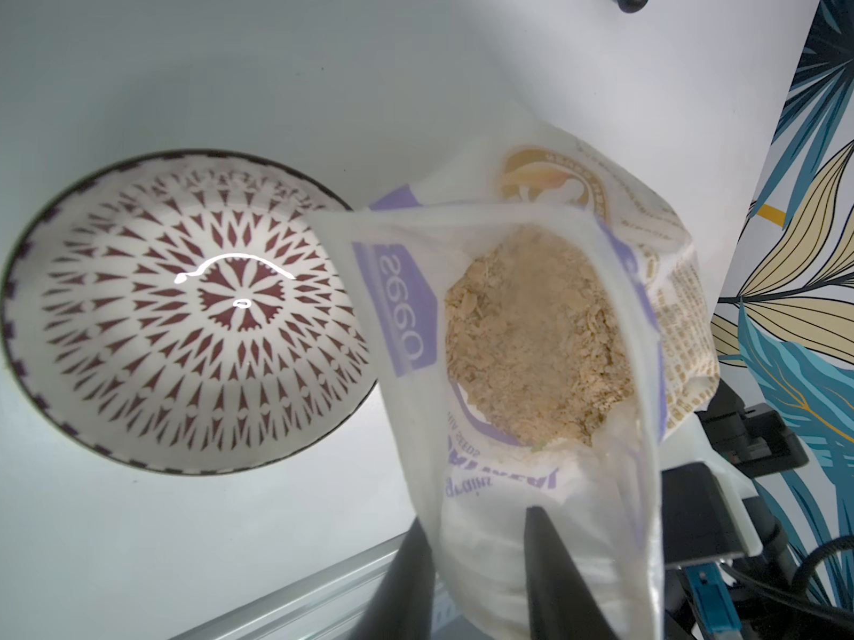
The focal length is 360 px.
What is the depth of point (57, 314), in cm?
11.1
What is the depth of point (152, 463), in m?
0.127
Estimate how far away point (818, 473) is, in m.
0.485
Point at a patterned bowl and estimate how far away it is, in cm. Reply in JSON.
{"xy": [187, 348], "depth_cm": 15.5}
